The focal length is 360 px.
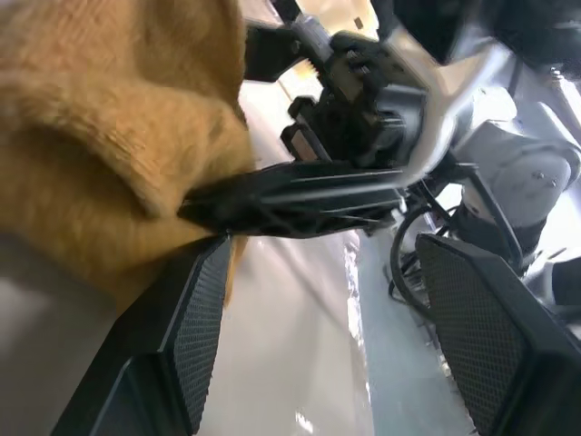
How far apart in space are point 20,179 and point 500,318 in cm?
8.9

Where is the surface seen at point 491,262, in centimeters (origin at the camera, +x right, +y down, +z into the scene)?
(4.2, 0.9, 7.6)

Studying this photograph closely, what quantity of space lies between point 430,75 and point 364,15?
0.653 ft

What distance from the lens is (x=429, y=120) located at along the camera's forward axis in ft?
0.443

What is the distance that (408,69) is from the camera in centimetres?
13.1

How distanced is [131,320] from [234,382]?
0.052m

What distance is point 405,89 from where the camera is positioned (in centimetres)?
12.6

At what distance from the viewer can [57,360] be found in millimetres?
69

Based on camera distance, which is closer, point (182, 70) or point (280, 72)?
point (182, 70)

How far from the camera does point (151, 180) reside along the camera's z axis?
0.229ft

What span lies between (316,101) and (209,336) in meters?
0.105

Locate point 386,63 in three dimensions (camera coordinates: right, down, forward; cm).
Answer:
(3.5, -5.8, 13.1)

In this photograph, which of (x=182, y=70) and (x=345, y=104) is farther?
(x=345, y=104)

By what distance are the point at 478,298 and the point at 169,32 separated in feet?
0.334

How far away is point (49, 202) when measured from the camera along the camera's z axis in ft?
0.214

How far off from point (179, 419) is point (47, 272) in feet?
0.131

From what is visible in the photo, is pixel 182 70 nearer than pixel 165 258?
No

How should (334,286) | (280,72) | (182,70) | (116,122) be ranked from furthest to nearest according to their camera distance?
(334,286) → (280,72) → (182,70) → (116,122)

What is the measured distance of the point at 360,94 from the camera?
0.425 ft

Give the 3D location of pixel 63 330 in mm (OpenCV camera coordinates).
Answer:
(-46, 22, 71)

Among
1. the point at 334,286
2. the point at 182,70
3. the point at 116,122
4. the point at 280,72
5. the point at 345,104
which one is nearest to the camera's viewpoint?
the point at 116,122

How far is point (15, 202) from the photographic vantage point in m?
0.063

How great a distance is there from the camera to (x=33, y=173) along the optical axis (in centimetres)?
6.2
